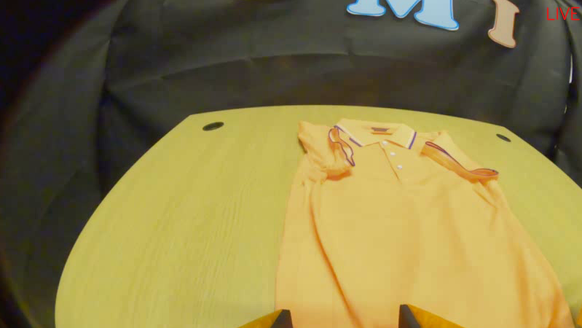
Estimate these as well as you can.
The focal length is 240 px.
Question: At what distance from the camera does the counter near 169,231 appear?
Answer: 26.6 centimeters

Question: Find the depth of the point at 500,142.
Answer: 49.0 centimeters

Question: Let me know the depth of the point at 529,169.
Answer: 35.3 centimeters

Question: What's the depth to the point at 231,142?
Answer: 49.9 centimeters

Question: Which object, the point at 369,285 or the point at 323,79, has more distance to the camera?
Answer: the point at 323,79

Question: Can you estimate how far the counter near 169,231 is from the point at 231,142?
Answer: 27.6 centimeters

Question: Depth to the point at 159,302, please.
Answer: 17.3 centimeters

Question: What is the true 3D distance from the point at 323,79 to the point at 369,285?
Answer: 69.2 centimeters

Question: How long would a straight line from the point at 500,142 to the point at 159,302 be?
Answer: 85.7 centimeters

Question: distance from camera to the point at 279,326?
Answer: 10.4 centimeters

